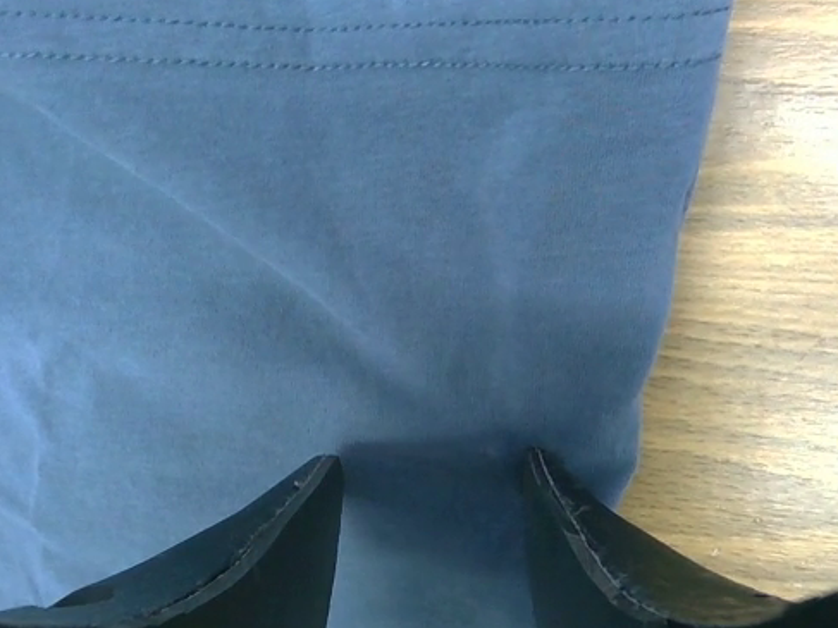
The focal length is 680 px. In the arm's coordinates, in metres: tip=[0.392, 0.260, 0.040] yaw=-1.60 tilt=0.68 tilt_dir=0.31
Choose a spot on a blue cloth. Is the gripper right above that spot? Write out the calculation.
Blue cloth: pixel (241, 221)
Going straight down, the gripper lands at: (440, 458)
Offset right in the image ≈ -0.042 m
Offset up in the image ≈ 0.054 m
Image right, in the arm's axes = (cos(yaw), sin(yaw)) = (cos(-1.60), sin(-1.60)) = (-0.029, -1.000)
Image up, in the arm's axes = (-sin(yaw), cos(yaw)) = (1.000, -0.029)
Move = offset right × image right + offset up × image up = -0.042 × (-0.029, -1.000) + 0.054 × (1.000, -0.029) = (0.055, 0.040) m
New position = tip + move = (0.392, 0.260) + (0.055, 0.040) = (0.447, 0.300) m
Length of the move = √(0.055² + 0.040²) = 0.068 m
Lined up (within 0.02 m)? 0.068 ≥ 0.02, so no
